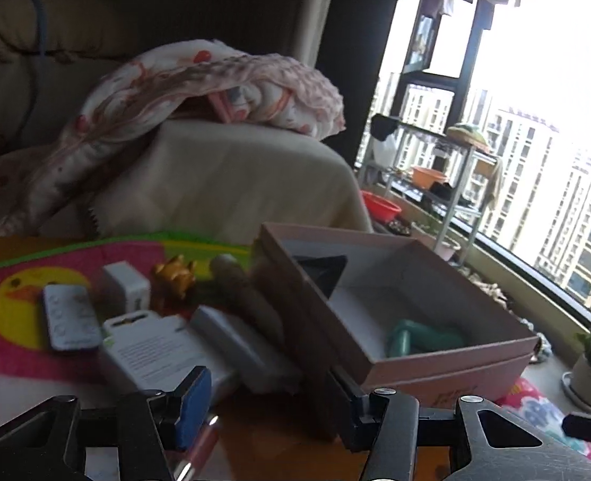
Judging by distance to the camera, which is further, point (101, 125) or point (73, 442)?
point (101, 125)

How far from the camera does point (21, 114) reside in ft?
2.550

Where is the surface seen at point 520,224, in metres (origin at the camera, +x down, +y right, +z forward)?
(-0.132, 1.412, 2.210)

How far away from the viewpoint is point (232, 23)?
98.5 centimetres

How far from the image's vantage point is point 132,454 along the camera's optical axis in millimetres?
64

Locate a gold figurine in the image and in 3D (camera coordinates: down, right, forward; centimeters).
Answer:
(173, 277), at (2.8, -9.4, 29.6)

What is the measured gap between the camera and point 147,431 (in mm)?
73

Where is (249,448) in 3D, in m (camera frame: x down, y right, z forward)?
(0.119, -0.025, 0.205)

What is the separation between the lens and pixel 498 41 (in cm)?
223.0

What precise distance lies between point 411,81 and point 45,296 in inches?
127.40

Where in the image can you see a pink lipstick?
[199, 451]

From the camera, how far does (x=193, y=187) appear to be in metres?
0.437

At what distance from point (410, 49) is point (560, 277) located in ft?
6.599

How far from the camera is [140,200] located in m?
0.402

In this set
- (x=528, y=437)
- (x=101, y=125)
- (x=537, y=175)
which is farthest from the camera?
(x=537, y=175)

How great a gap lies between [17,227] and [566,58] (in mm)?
2694

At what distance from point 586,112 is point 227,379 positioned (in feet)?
8.204

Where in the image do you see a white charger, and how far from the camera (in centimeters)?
(128,285), 26.9 centimeters

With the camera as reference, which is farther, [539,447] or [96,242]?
[96,242]

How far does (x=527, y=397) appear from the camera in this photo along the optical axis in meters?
0.317

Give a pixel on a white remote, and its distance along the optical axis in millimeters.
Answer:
(69,321), 249 millimeters
